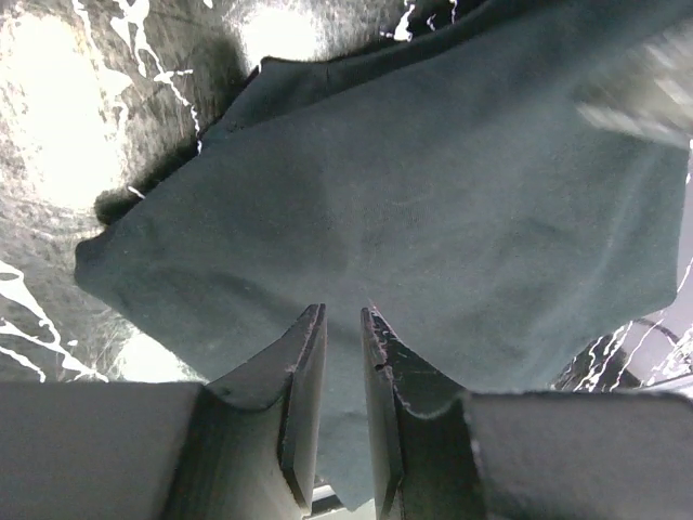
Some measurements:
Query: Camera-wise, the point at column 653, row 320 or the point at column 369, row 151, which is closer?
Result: The point at column 369, row 151 is in front.
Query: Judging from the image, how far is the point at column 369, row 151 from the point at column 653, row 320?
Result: Approximately 0.293 m.
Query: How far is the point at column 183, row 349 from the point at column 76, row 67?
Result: Around 0.110 m.
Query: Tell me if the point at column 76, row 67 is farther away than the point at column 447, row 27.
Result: no
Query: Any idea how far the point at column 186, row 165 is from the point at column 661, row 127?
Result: Around 0.153 m, point to point.
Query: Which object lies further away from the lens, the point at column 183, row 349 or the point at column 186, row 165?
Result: The point at column 183, row 349 is further away.
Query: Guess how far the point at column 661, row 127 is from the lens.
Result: About 0.128 m from the camera.
